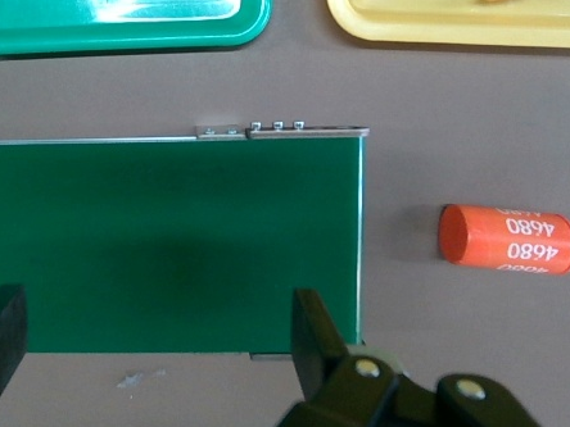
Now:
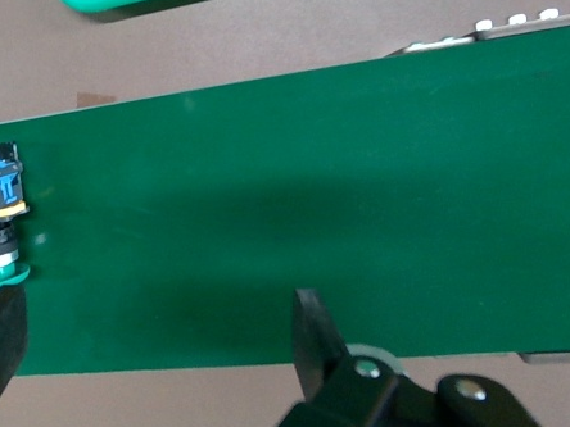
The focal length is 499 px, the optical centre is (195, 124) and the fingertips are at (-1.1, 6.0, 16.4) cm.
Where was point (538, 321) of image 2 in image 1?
[263, 332]
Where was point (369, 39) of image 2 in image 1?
[193, 107]
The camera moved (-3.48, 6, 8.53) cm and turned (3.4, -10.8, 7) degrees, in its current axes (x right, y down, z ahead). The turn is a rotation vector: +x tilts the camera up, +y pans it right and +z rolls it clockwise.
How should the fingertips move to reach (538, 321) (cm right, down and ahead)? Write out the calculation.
Same point in image 1: (263, 332)
Lens distortion: small
Without the rotation = (263, 332) rotated by (-3.4, 10.8, -7) degrees = (395, 363)
Shift in x = 395 - 538 = -143 px
Pixels from centre = 395 - 195 = 200 px
Depth = (focal length · move right - pixels from centre · move ahead) / shift = (499 · (-3.48) - 200 · 8.53) / (-143) = (-1736.52 - 1706) / (-143) = -3442.52 / (-143) = 24.1 cm
Right of the camera ≈ 16.8 cm
Down from the camera ≈ 9.7 cm
Offset = (right, down, depth) - fingertips = (16.8, 9.7, 24.1) - (-1.1, 6.0, 16.4) = (17.9, 3.7, 7.7) cm
Between the fingers? no
